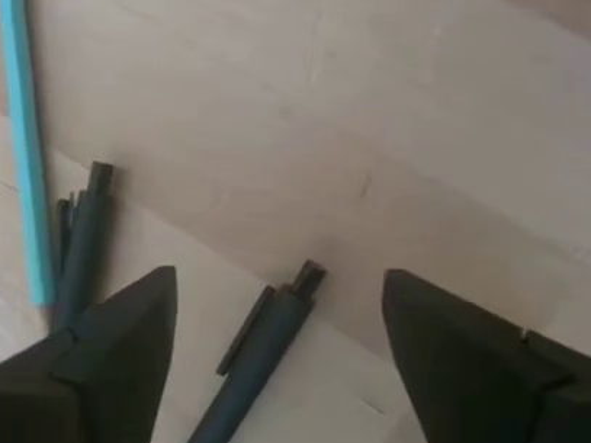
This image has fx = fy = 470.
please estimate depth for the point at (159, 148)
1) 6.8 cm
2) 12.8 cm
2
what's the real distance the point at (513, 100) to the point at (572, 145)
1.7 cm
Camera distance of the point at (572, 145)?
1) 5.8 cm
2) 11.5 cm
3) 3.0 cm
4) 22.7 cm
2
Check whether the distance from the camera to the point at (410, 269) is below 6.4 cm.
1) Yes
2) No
2
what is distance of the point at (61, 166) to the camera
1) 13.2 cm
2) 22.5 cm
1
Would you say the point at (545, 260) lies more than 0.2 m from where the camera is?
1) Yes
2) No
2
